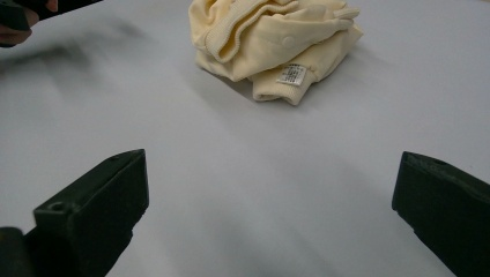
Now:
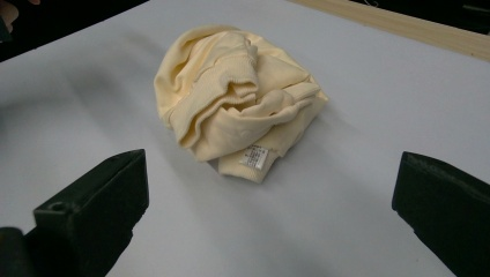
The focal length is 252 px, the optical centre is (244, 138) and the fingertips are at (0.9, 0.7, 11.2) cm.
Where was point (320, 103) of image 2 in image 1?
[356, 34]
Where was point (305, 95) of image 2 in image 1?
[345, 14]
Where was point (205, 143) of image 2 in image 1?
[242, 59]
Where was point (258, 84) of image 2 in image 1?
out of view
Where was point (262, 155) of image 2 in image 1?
[301, 73]
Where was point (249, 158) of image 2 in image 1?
[286, 76]
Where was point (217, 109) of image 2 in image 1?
[259, 16]
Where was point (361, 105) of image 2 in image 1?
[395, 45]
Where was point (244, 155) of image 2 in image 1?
[282, 74]
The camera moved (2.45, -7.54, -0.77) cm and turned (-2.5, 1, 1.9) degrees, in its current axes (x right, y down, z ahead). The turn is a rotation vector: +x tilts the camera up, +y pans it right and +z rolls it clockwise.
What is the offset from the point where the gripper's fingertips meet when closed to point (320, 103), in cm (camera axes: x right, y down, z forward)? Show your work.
Match in image 1: (356, 34)
Lens distortion: small
Without the rotation = (356, 34) rotated by (2.5, -1, -1.9) degrees = (349, 18)
Shift in y = 18 - 103 = -85 px
Pixels from centre = 18 - 138 = -120 px
Depth = (focal length × move down - pixels from centre × move ahead) / shift = (252 × (-7.54) - (-120) × (-0.77)) / (-85) = (-1900.08 - 92.4) / (-85) = -1992.48 / (-85) = 23.4 cm
Right of the camera = (x - centre x) × depth / focal length = (320 - 244) × 23.4 / 252 = 7.1 cm
Down from the camera = (y - centre y) × depth / focal length = (103 - 138) × 23.4 / 252 = -3.2 cm
From the fingertips = (right, down, depth) - fingertips = (7.1, -3.2, 23.4) - (0.9, 0.7, 11.2) = (6.2, -3.9, 12.2) cm
Between the fingers? no
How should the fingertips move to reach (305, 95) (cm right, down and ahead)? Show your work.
Match in image 1: (345, 14)
Lens distortion: small
Without the rotation = (345, 14) rotated by (2.5, -1, -1.9) degrees = (338, -2)
Shift in y = -2 - 95 = -97 px
Pixels from centre = -2 - 138 = -140 px
Depth = (focal length × move down - pixels from centre × move ahead) / shift = (252 × (-7.54) - (-140) × (-0.77)) / (-97) = (-1900.08 - 107.8) / (-97) = -2007.88 / (-97) = 20.7 cm
Right of the camera = (x - centre x) × depth / focal length = (305 - 244) × 20.7 / 252 = 5.0 cm
Down from the camera = (y - centre y) × depth / focal length = (95 - 138) × 20.7 / 252 = -3.5 cm
From the fingertips = (right, down, depth) - fingertips = (5.0, -3.5, 20.7) - (0.9, 0.7, 11.2) = (4.1, -4.2, 9.5) cm
Between the fingers? no
